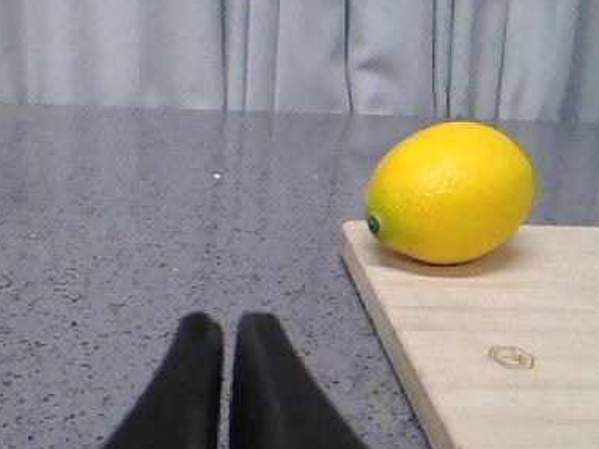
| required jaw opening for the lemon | 3 inches |
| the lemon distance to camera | 14 inches |
